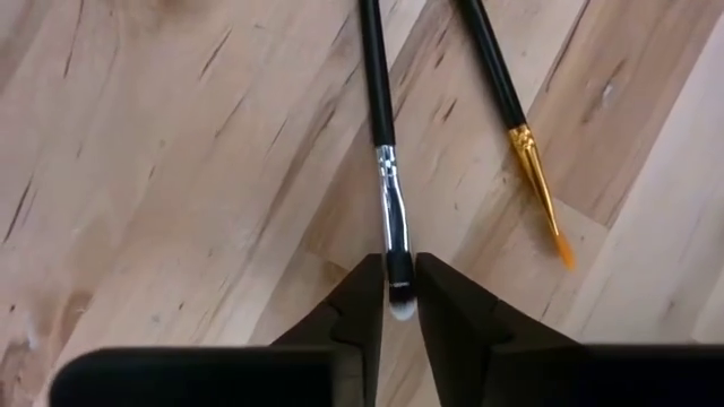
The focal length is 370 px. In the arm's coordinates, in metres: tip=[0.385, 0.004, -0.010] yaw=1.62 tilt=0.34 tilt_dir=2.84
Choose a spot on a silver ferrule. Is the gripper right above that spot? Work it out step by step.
Silver ferrule: at (393, 205)
Spot straight below the gripper: (404, 266)
Gap right in the picture ~ -0.005 m
Gap up in the picture ~ 0.018 m
Picture right, in the arm's axes = (cos(yaw), sin(yaw)) = (cos(1.62), sin(1.62)) = (-0.049, 0.999)
Picture up, in the arm's axes = (-sin(yaw), cos(yaw)) = (-0.999, -0.049)
Move = gap right * picture right + gap up * picture up = -0.005 * (-0.049, 0.999) + 0.018 * (-0.999, -0.049) = (-0.018, -0.006) m
New position = tip + move = (0.385, 0.004) + (-0.018, -0.006) = (0.367, -0.002) m
Length of the move = sqrt((-0.018)**2 + (-0.006)**2) = 0.019 m
Lined up (within 0.02 m)? 0.019 < 0.02, so yes
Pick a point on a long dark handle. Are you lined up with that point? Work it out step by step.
Long dark handle: at (496, 67)
Spot straight below the gripper: (404, 266)
Gap right in the picture ~ 0.023 m
Gap up in the picture ~ 0.057 m
Picture right, in the arm's axes = (cos(yaw), sin(yaw)) = (cos(1.62), sin(1.62)) = (-0.049, 0.999)
Picture up, in the arm's axes = (-sin(yaw), cos(yaw)) = (-0.999, -0.049)
Move = gap right * picture right + gap up * picture up = 0.023 * (-0.049, 0.999) + 0.057 * (-0.999, -0.049) = (-0.058, 0.020) m
New position = tip + move = (0.385, 0.004) + (-0.058, 0.020) = (0.327, 0.024) m
Length of the move = sqrt((-0.058)**2 + 0.020**2) = 0.061 m
Lined up (within 0.02 m)? 0.061 >= 0.02, so no
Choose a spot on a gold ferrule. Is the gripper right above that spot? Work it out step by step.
Gold ferrule: at (522, 135)
Spot straight below the gripper: (404, 266)
Gap right in the picture ~ 0.031 m
Gap up in the picture ~ 0.039 m
Picture right, in the arm's axes = (cos(yaw), sin(yaw)) = (cos(1.62), sin(1.62)) = (-0.049, 0.999)
Picture up, in the arm's axes = (-sin(yaw), cos(yaw)) = (-0.999, -0.049)
Move = gap right * picture right + gap up * picture up = 0.031 * (-0.049, 0.999) + 0.039 * (-0.999, -0.049) = (-0.040, 0.029) m
New position = tip + move = (0.385, 0.004) + (-0.040, 0.029) = (0.345, 0.033) m
Length of the move = sqrt((-0.040)**2 + 0.029**2) = 0.049 m
Lined up (within 0.02 m)? 0.049 >= 0.02, so no
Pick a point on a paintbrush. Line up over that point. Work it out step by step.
Paintbrush: at (509, 106)
Spot straight below the gripper: (404, 266)
Gap right in the picture ~ 0.027 m
Gap up in the picture ~ 0.046 m
Picture right, in the arm's axes = (cos(yaw), sin(yaw)) = (cos(1.62), sin(1.62)) = (-0.049, 0.999)
Picture up, in the arm's axes = (-sin(yaw), cos(yaw)) = (-0.999, -0.049)
Move = gap right * picture right + gap up * picture up = 0.027 * (-0.049, 0.999) + 0.046 * (-0.999, -0.049) = (-0.047, 0.025) m
New position = tip + move = (0.385, 0.004) + (-0.047, 0.025) = (0.338, 0.029) m
Length of the move = sqrt((-0.047)**2 + 0.025**2) = 0.053 m
Lined up already (within 0.02 m)? 0.053 >= 0.02, so no
